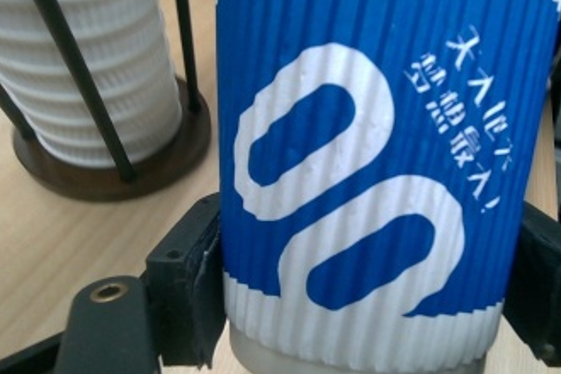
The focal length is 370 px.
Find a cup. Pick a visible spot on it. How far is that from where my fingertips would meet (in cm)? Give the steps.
Where the fingertips would meet: pixel (349, 218), depth ≈ 11.4 cm
Cup: pixel (381, 84), depth ≈ 5.2 cm
Forward = object depth - fingertip depth = 5.2 - 11.4 = -6.2 cm
Right of the fingertips ≈ -0.1 cm
Down from the fingertips ≈ -2.3 cm
Total distance = √(forward² + right² + down²) = √((-6.2)² + (-0.1)² + (-2.3)²) = 6.6 cm
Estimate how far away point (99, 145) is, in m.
0.185
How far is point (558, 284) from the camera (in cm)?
6.7
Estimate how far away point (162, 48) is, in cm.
18.0
